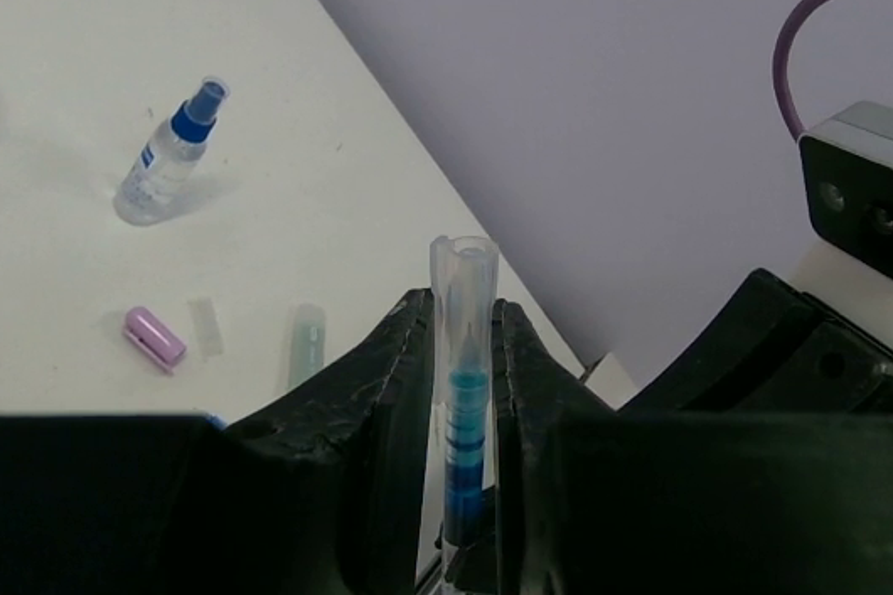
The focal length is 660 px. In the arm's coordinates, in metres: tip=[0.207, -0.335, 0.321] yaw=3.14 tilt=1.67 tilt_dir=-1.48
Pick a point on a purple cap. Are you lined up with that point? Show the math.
Purple cap: pixel (145, 331)
Where the gripper would land, going straight down: (461, 314)
Gap right in the image ≈ -0.020 m
Gap up in the image ≈ 0.155 m, ignoring height (the point only appears below the landing spot because of the viewpoint)
Image right, in the arm's axes = (cos(yaw), sin(yaw)) = (cos(3.14), sin(3.14)) = (-1.000, 0.002)
Image up, in the arm's axes = (-sin(yaw), cos(yaw)) = (-0.002, -1.000)
Move = gap right · image right + gap up · image up = -0.020 · (-1.000, 0.002) + 0.155 · (-0.002, -1.000) = (0.020, -0.155) m
Goal = tip + move = (0.207, -0.335) + (0.020, -0.155) = (0.227, -0.490) m
Length of the move = √(0.020² + (-0.155)²) = 0.156 m
Lined up (within 0.02 m)? 0.156 ≥ 0.02, so no
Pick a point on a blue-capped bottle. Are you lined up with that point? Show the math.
Blue-capped bottle: pixel (176, 145)
Where the gripper would land, going straight down: (461, 314)
Gap right in the image ≈ -0.061 m
Gap up in the image ≈ 0.238 m
Image right, in the arm's axes = (cos(yaw), sin(yaw)) = (cos(3.14), sin(3.14)) = (-1.000, 0.002)
Image up, in the arm's axes = (-sin(yaw), cos(yaw)) = (-0.002, -1.000)
Move = gap right · image right + gap up · image up = -0.061 · (-1.000, 0.002) + 0.238 · (-0.002, -1.000) = (0.061, -0.238) m
Goal = tip + move = (0.207, -0.335) + (0.061, -0.238) = (0.268, -0.573) m
Length of the move = √(0.061² + (-0.238)²) = 0.246 m
Lined up (within 0.02 m)? 0.246 ≥ 0.02, so no
